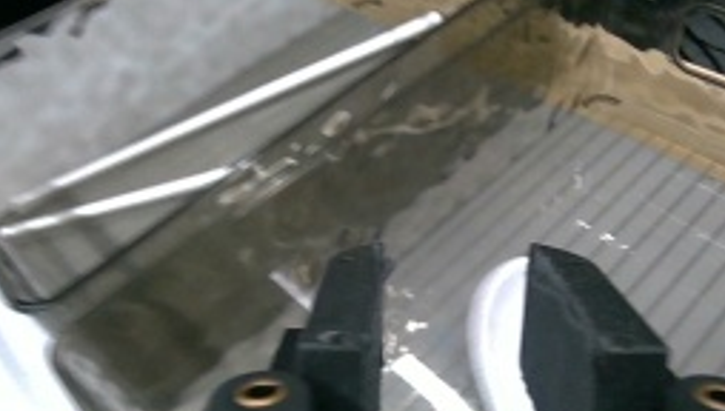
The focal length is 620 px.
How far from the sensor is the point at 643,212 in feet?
0.813

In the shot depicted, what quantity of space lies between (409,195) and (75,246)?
0.515 feet

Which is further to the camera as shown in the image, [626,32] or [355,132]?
[626,32]

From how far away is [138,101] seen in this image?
1.115ft

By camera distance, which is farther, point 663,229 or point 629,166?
point 629,166

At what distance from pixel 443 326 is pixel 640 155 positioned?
0.124 metres

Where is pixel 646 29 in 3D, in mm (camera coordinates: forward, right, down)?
(269, 124, -76)

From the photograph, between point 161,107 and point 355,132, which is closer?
point 355,132

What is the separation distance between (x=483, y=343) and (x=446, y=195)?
8.3cm

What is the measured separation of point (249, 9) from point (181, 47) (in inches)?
1.74

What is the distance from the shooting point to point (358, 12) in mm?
386

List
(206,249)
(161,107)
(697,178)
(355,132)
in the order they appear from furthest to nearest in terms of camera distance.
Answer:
(161,107) → (697,178) → (355,132) → (206,249)

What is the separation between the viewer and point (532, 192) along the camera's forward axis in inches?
10.74

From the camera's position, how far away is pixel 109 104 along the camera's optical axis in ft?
1.086

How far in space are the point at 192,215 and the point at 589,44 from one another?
7.90 inches

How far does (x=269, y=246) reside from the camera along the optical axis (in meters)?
0.219

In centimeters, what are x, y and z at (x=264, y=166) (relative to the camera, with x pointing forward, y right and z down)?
(19.9, -3.1, -1.2)

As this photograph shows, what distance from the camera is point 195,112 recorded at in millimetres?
349

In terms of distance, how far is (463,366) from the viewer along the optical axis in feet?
0.710

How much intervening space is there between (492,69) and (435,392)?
0.434 ft

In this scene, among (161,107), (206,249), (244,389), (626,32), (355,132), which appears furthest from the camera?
(161,107)

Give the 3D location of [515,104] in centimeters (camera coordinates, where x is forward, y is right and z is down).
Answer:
(28.4, 7.0, -4.6)

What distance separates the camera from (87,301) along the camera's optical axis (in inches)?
6.91
